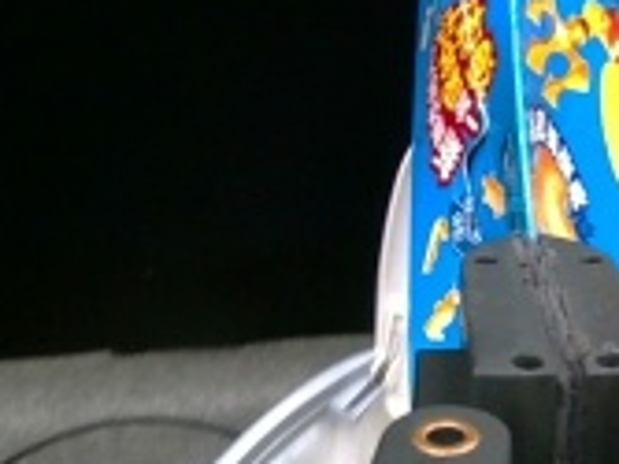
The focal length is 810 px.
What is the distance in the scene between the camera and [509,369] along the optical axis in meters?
0.080

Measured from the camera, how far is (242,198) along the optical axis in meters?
1.465

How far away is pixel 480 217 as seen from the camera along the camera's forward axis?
0.473ft

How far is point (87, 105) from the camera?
1.325 metres

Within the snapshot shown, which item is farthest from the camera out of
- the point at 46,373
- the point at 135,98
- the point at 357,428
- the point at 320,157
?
the point at 46,373

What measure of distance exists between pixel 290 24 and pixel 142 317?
0.603 meters

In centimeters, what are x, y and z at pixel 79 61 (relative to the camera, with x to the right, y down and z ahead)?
(-33.2, -25.4, 128.7)

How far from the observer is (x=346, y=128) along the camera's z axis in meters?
1.432

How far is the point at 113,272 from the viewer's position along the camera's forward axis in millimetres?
1488

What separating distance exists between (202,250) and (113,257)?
0.148m

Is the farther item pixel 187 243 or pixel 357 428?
pixel 187 243

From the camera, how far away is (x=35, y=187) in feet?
4.524

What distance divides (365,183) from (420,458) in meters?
1.439

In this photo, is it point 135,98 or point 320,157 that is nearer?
point 135,98

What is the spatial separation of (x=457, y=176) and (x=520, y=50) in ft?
0.092

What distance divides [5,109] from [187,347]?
54.7 cm

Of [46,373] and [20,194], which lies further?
[46,373]

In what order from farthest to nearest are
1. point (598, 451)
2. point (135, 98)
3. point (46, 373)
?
1. point (46, 373)
2. point (135, 98)
3. point (598, 451)

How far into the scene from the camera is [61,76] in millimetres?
1296

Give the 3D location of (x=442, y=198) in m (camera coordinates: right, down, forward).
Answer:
(0.027, -0.007, 0.162)

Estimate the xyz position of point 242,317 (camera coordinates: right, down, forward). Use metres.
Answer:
(-0.120, 0.165, 1.598)

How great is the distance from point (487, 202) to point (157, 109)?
1.251 m

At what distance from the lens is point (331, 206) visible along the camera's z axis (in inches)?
59.46
